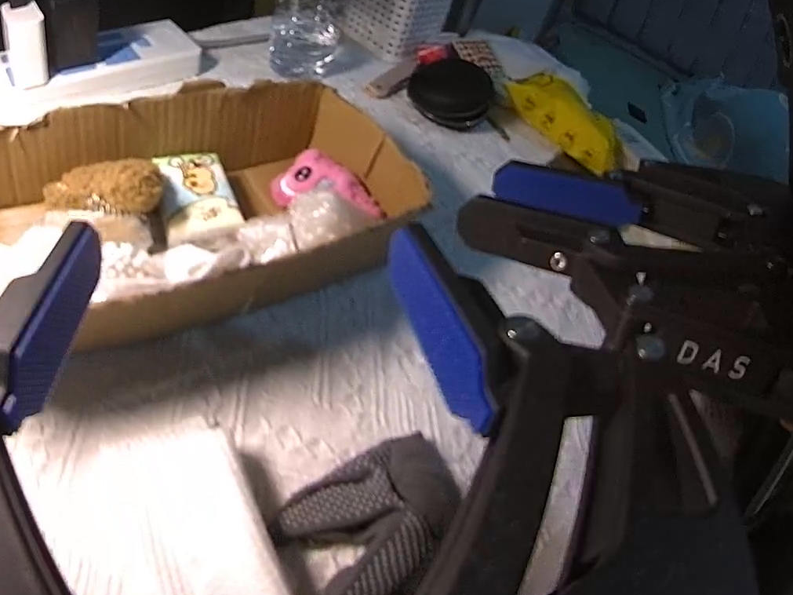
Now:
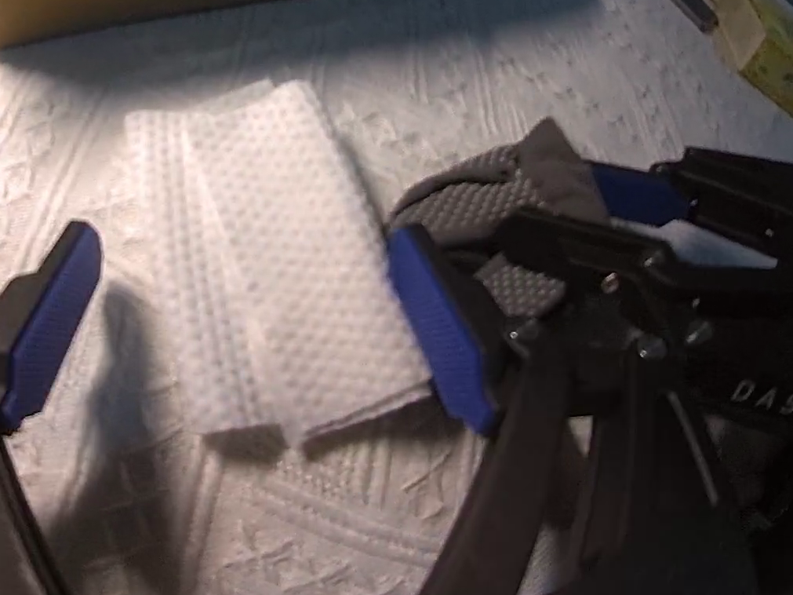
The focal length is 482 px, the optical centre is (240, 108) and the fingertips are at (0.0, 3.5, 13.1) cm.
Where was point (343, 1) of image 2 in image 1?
[265, 318]
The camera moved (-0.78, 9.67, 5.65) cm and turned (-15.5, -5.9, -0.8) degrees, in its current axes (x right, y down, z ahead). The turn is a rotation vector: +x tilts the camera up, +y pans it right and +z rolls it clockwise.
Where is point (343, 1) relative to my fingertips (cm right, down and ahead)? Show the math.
Same point in image 1: (265, 318)
Lens distortion: too large to triangulate
Depth ≈ 21.6 cm
Right of the camera ≈ 4.8 cm
Down from the camera ≈ -4.9 cm
From the fingertips = (right, down, depth) - fingertips = (4.8, -4.9, 21.6) - (0.0, 3.5, 13.1) = (4.8, -8.4, 8.5) cm
Between the fingers? no
